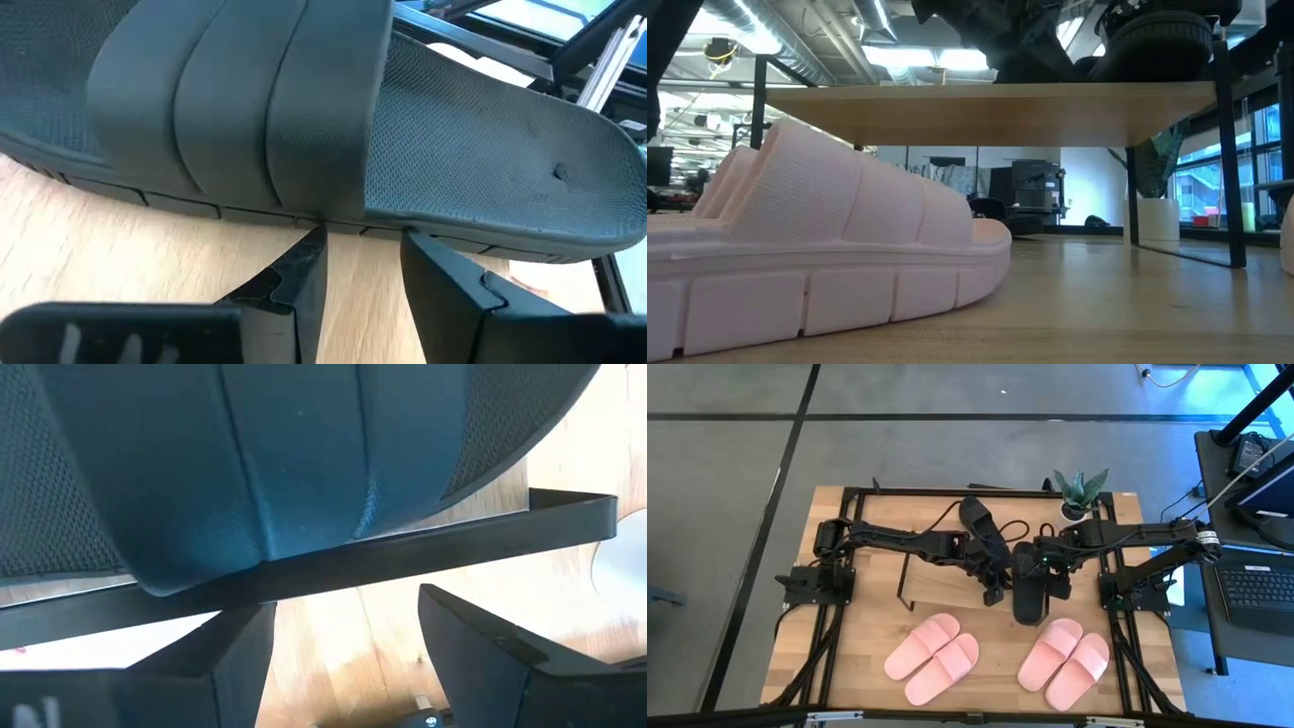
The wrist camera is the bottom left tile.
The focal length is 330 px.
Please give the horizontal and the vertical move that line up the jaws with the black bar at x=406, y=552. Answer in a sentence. Jog 0.013 meters right and 0.022 meters up.
